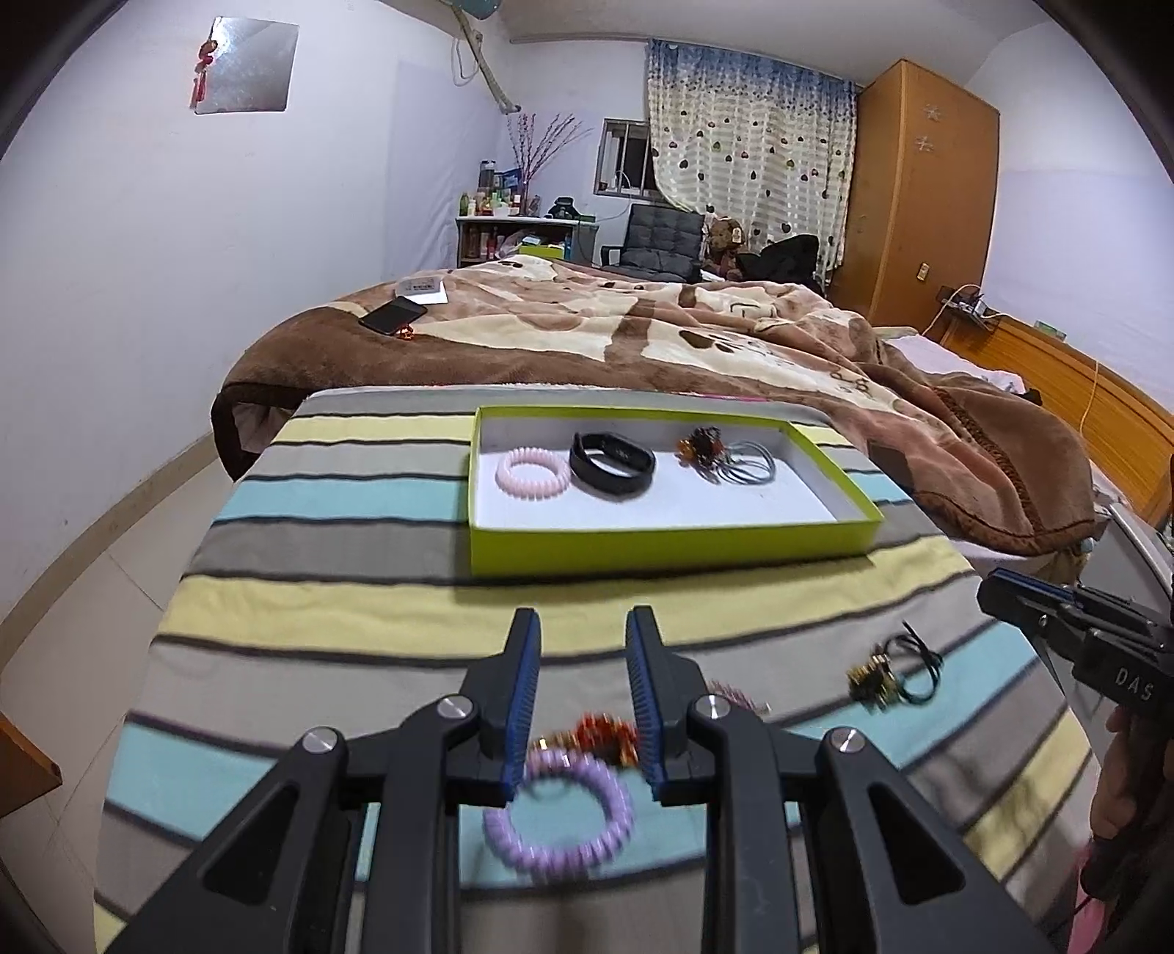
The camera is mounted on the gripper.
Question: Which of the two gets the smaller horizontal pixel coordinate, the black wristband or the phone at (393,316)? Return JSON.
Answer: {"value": "the phone"}

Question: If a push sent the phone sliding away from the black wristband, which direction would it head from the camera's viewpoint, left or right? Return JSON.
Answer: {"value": "left"}

